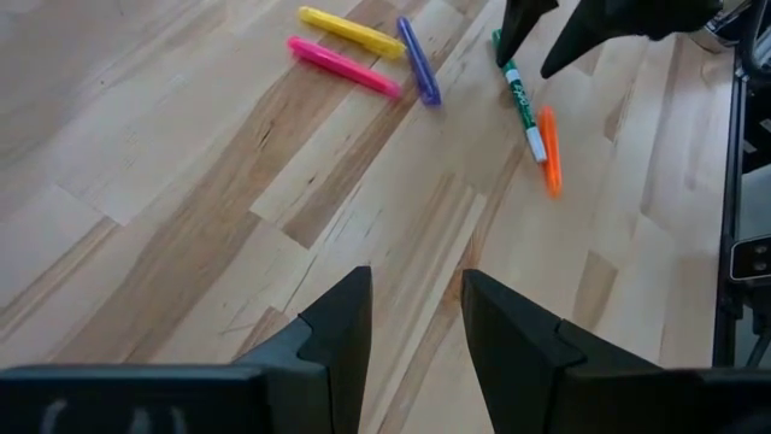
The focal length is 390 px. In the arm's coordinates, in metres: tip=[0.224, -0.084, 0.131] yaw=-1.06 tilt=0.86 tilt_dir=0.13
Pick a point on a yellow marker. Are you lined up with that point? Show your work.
Yellow marker: pixel (378, 42)
Where the gripper would land, going straight down: (315, 346)
Offset right in the picture ≈ 0.028 m
Offset up in the picture ≈ 0.231 m
Picture right, in the arm's axes = (cos(yaw), sin(yaw)) = (cos(-1.06), sin(-1.06)) = (0.489, -0.872)
Picture up, in the arm's axes = (-sin(yaw), cos(yaw)) = (0.872, 0.489)
Move = offset right × picture right + offset up × picture up = 0.028 × (0.489, -0.872) + 0.231 × (0.872, 0.489) = (0.215, 0.089) m
Goal = tip + move = (0.224, -0.084) + (0.215, 0.089) = (0.439, 0.005) m
Length of the move = √(0.215² + 0.089²) = 0.233 m
Lined up (within 0.02 m)? 0.233 ≥ 0.02, so no
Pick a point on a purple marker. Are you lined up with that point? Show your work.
Purple marker: pixel (424, 74)
Where the gripper would land, going straight down: (315, 346)
Offset right in the picture ≈ 0.068 m
Offset up in the picture ≈ 0.211 m
Picture right, in the arm's axes = (cos(yaw), sin(yaw)) = (cos(-1.06), sin(-1.06)) = (0.489, -0.872)
Picture up, in the arm's axes = (-sin(yaw), cos(yaw)) = (0.872, 0.489)
Move = offset right × picture right + offset up × picture up = 0.068 × (0.489, -0.872) + 0.211 × (0.872, 0.489) = (0.217, 0.044) m
Goal = tip + move = (0.224, -0.084) + (0.217, 0.044) = (0.441, -0.040) m
Length of the move = √(0.217² + 0.044²) = 0.221 m
Lined up (within 0.02 m)? 0.221 ≥ 0.02, so no
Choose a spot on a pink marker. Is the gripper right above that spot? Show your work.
Pink marker: pixel (311, 52)
Where the gripper would land, going straight down: (315, 346)
Offset right in the picture ≈ -0.023 m
Offset up in the picture ≈ 0.203 m
Picture right, in the arm's axes = (cos(yaw), sin(yaw)) = (cos(-1.06), sin(-1.06)) = (0.489, -0.872)
Picture up, in the arm's axes = (-sin(yaw), cos(yaw)) = (0.872, 0.489)
Move = offset right × picture right + offset up × picture up = -0.023 × (0.489, -0.872) + 0.203 × (0.872, 0.489) = (0.166, 0.119) m
Goal = tip + move = (0.224, -0.084) + (0.166, 0.119) = (0.390, 0.035) m
Length of the move = √(0.166² + 0.119²) = 0.204 m
Lined up (within 0.02 m)? 0.204 ≥ 0.02, so no
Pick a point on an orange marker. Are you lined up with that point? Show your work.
Orange marker: pixel (547, 122)
Where the gripper would land, going straight down: (315, 346)
Offset right in the picture ≈ 0.185 m
Offset up in the picture ≈ 0.193 m
Picture right, in the arm's axes = (cos(yaw), sin(yaw)) = (cos(-1.06), sin(-1.06)) = (0.489, -0.872)
Picture up, in the arm's axes = (-sin(yaw), cos(yaw)) = (0.872, 0.489)
Move = offset right × picture right + offset up × picture up = 0.185 × (0.489, -0.872) + 0.193 × (0.872, 0.489) = (0.259, -0.067) m
Goal = tip + move = (0.224, -0.084) + (0.259, -0.067) = (0.483, -0.151) m
Length of the move = √(0.259² + (-0.067)²) = 0.268 m
Lined up (within 0.02 m)? 0.268 ≥ 0.02, so no
